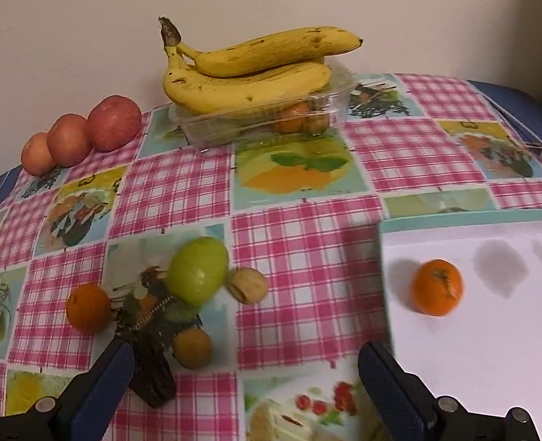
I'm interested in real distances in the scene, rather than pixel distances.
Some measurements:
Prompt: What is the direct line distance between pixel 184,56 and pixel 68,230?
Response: The segment joining pixel 184,56 and pixel 68,230 has a length of 226 millimetres.

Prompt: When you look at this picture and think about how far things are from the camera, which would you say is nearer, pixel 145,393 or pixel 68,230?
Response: Of the two, pixel 145,393 and pixel 68,230, the one nearest the camera is pixel 145,393.

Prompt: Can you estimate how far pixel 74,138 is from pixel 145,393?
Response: The 3D distance between pixel 145,393 and pixel 74,138 comes to 346 millimetres.

